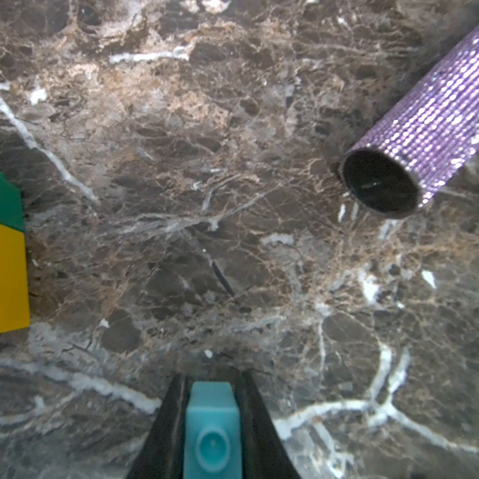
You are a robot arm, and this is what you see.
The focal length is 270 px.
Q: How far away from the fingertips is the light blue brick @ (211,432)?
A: Approximately 2.3 centimetres.
